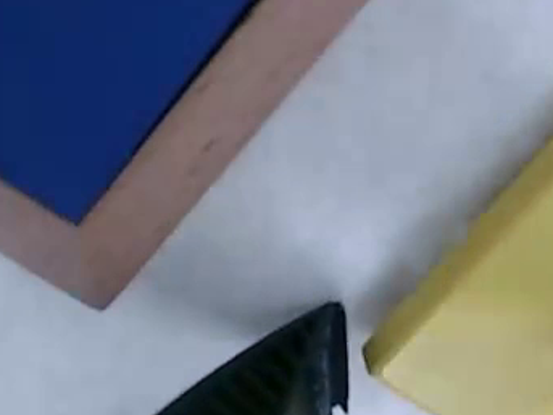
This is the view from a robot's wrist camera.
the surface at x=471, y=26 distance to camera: 10.0 centimetres.
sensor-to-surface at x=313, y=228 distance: 11.3 centimetres.
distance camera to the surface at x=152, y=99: 9.9 centimetres.
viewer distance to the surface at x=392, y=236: 11.4 centimetres.
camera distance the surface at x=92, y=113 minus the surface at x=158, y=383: -2.4 centimetres.
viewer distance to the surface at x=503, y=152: 10.9 centimetres.
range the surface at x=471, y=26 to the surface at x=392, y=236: 3.4 centimetres.
